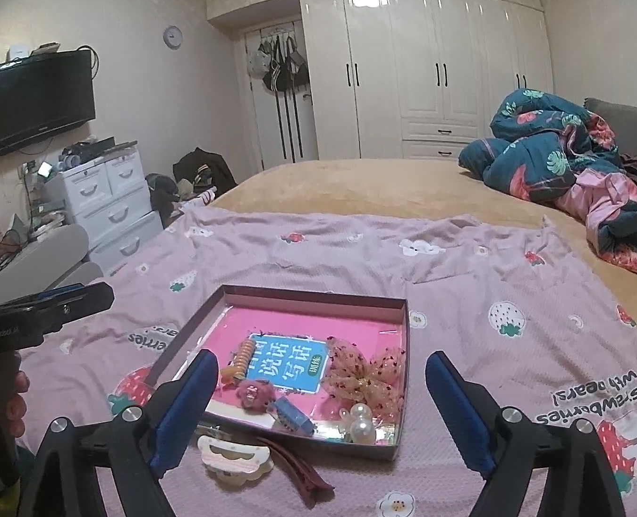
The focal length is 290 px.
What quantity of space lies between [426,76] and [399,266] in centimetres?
240.0

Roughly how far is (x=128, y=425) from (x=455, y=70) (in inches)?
113.44

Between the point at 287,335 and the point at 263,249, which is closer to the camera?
the point at 287,335

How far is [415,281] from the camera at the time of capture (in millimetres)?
479

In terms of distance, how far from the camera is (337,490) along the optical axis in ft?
0.67

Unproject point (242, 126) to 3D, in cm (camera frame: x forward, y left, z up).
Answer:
(315.1, 91.0, 159.6)

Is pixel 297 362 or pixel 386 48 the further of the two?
pixel 386 48

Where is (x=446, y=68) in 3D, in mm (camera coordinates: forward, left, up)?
(1984, -1118, 1717)

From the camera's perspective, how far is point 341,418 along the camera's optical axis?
278mm

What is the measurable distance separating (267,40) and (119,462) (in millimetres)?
3714

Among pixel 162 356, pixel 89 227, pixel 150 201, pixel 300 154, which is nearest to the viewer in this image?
pixel 162 356

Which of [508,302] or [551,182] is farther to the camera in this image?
[551,182]

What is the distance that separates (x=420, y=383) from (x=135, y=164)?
1.74 metres

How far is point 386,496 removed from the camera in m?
0.19

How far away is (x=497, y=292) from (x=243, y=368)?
0.41 metres

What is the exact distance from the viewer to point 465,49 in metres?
1.83

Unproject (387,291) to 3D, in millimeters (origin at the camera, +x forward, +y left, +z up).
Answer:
(465, -114, -53)

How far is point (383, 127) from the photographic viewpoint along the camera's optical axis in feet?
7.93

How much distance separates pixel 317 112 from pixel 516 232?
2.34 m

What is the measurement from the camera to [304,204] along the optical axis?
0.96m

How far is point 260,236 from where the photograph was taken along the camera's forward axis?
0.69 metres

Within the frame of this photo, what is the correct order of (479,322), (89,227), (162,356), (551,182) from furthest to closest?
(89,227) → (551,182) → (479,322) → (162,356)

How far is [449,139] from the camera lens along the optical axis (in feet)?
7.57
